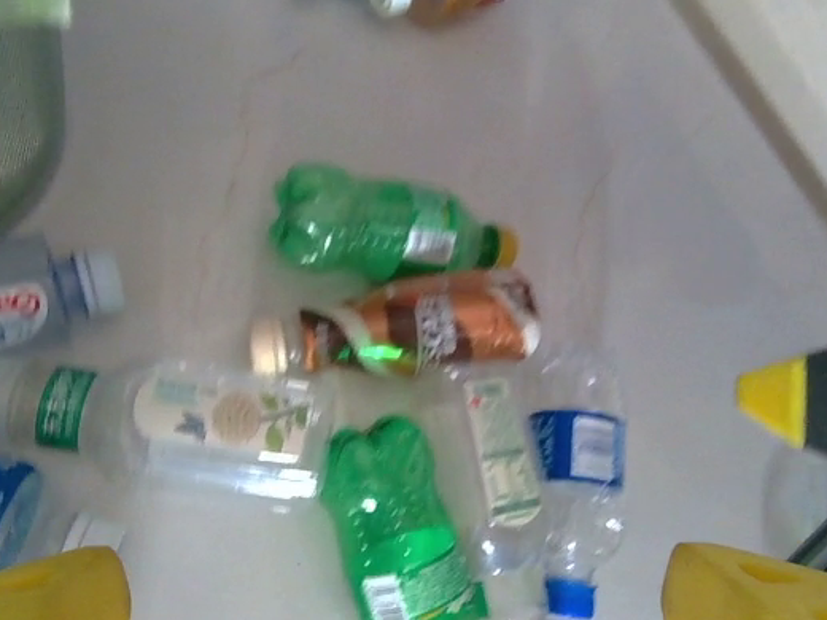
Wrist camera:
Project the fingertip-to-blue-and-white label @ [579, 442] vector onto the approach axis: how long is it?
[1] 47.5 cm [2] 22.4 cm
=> [2] 22.4 cm
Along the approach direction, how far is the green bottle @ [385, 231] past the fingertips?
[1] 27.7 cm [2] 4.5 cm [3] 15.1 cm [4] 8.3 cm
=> [1] 27.7 cm
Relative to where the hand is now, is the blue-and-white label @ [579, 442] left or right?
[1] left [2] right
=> [2] right
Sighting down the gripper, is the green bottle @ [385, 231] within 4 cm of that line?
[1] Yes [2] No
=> [1] Yes
